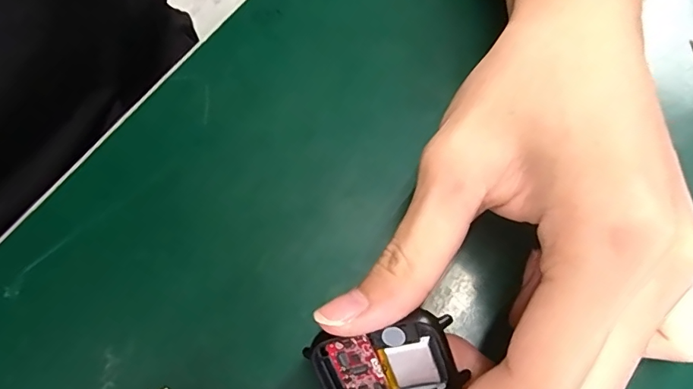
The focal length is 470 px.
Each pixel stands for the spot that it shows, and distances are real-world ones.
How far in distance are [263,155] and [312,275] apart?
0.056 m

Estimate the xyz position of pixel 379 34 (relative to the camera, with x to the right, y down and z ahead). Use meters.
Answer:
(0.016, -0.074, 0.221)

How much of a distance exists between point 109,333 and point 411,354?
0.114 meters

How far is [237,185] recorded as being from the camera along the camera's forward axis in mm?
197

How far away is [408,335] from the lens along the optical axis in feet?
0.470

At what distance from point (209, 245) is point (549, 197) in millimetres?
129

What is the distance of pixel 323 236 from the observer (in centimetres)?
18.6

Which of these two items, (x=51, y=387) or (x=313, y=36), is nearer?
(x=51, y=387)

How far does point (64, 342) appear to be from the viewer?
0.593 ft

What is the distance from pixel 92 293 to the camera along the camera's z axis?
187 millimetres

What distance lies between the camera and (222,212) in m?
0.193

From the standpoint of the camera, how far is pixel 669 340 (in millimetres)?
143

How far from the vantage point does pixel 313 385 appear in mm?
167

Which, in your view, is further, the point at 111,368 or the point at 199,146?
the point at 199,146

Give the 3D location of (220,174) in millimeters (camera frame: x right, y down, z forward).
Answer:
(-52, -8, 200)

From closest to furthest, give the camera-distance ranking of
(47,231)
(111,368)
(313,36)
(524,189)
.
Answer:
(524,189) → (111,368) → (47,231) → (313,36)

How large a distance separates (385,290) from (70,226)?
0.454 ft

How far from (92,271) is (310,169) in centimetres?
9.4

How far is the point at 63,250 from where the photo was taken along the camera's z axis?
19.4 centimetres

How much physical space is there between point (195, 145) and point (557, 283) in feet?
0.511

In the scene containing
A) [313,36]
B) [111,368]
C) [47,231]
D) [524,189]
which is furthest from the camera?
[313,36]

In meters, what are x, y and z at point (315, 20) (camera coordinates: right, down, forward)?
(-0.014, -0.082, 0.227)
